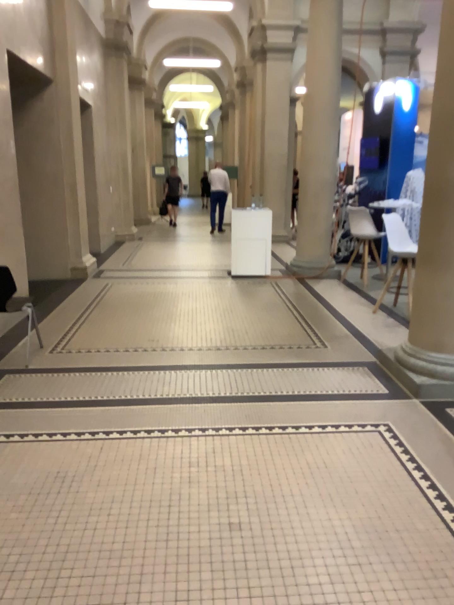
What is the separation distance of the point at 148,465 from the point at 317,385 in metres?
1.43

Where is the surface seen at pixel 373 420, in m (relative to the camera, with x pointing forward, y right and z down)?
(3.00, 0.89, 0.75)

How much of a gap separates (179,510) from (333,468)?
821 mm

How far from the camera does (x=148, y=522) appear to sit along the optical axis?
6.97 ft

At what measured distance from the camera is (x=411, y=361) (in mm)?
3490

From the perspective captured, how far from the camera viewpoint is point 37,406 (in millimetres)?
3172

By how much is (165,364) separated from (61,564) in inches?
79.7

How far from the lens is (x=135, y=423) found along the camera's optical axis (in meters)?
2.98

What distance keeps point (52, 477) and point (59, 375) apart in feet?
4.25

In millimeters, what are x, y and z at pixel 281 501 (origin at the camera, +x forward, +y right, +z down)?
(2273, 252, 935)

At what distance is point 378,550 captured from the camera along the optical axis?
1980 mm

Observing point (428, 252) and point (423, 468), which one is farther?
point (428, 252)

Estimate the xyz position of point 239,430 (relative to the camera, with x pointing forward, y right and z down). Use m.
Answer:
(2.91, 0.07, 0.78)

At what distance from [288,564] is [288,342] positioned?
2522 millimetres

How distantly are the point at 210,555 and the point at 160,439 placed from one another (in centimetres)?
92

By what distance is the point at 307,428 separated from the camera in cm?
294

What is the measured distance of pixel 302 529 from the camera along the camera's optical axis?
82.5 inches

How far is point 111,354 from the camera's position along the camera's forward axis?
4039 millimetres

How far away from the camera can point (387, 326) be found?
15.5ft
